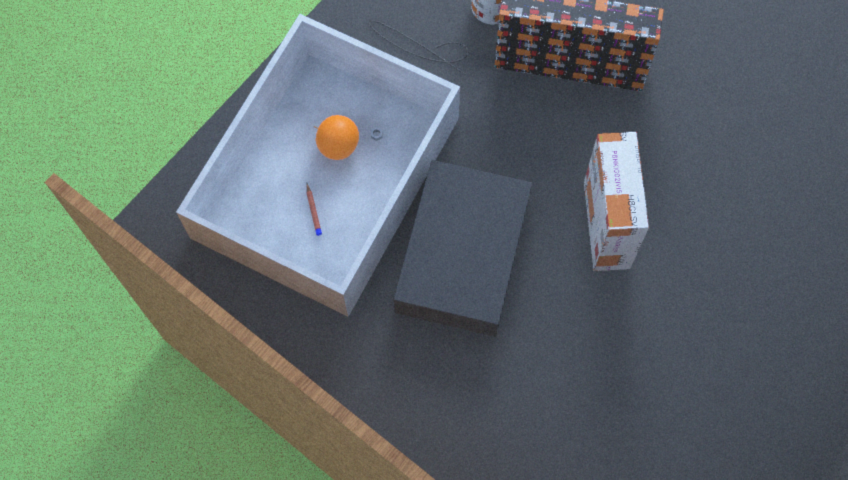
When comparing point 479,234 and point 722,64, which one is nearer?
point 479,234

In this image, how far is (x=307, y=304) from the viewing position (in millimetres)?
2048

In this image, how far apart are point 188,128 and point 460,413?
118.0cm

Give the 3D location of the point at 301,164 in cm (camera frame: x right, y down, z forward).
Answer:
(-20.8, -12.8, 213.0)

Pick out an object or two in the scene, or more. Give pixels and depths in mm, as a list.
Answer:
- pen (313, 211): 2090 mm

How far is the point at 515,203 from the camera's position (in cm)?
202.7

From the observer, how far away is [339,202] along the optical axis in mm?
2106

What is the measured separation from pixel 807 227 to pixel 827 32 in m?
0.375

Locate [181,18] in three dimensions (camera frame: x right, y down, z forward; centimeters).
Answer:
(-57.2, -52.2, 295.3)

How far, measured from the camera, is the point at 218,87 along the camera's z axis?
2890 millimetres

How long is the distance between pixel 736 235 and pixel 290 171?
75.5 cm

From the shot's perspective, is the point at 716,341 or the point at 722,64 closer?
the point at 716,341

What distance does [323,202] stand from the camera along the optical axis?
2.106 meters

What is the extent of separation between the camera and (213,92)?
113.59 inches

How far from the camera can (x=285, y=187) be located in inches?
83.30

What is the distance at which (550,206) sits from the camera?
210.3 cm

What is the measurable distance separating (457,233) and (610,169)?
0.269 metres

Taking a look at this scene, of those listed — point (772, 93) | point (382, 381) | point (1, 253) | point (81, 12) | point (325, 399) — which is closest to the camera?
point (325, 399)
